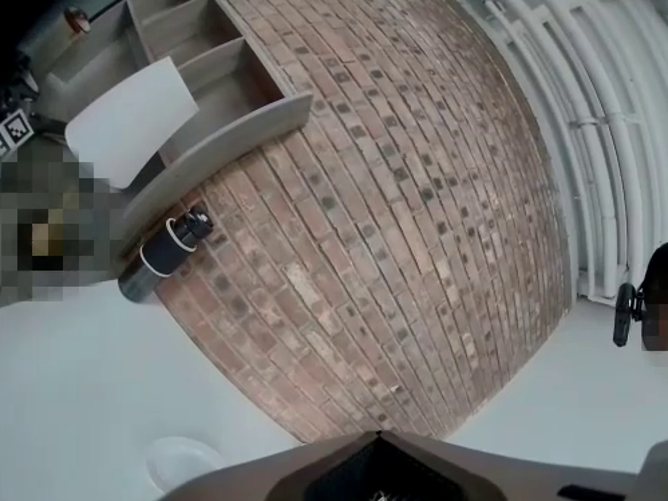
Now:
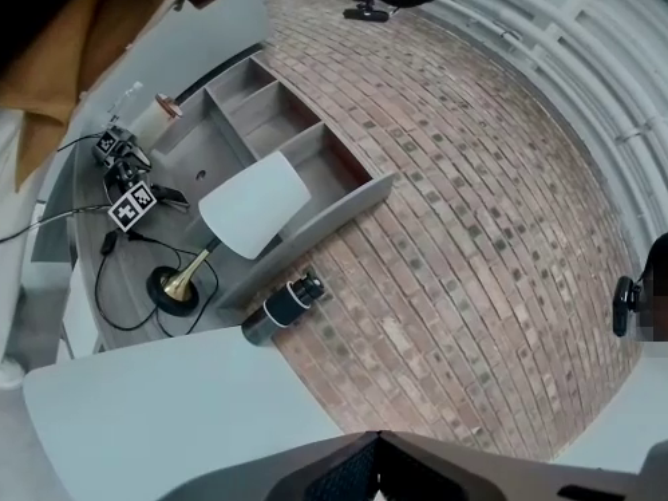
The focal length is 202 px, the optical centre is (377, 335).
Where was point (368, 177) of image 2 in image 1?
[281, 97]
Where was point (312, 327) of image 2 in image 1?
[202, 276]
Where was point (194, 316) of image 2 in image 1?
[64, 270]
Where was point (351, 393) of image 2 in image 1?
[253, 354]
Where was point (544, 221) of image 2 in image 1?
[478, 179]
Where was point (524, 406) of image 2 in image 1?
[442, 364]
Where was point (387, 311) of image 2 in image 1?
[292, 256]
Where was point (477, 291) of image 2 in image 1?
[397, 240]
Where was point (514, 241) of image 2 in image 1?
[443, 193]
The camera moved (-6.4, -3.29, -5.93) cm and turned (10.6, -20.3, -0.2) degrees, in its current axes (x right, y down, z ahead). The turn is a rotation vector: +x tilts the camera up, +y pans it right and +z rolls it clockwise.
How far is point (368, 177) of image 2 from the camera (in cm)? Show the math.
Same point in image 1: (281, 97)
Lens distortion: too large to triangulate
Estimated depth ≈ 44.1 cm
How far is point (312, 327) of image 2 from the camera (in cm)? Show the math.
Same point in image 1: (202, 276)
Lens distortion: too large to triangulate
Estimated depth ≈ 60.8 cm
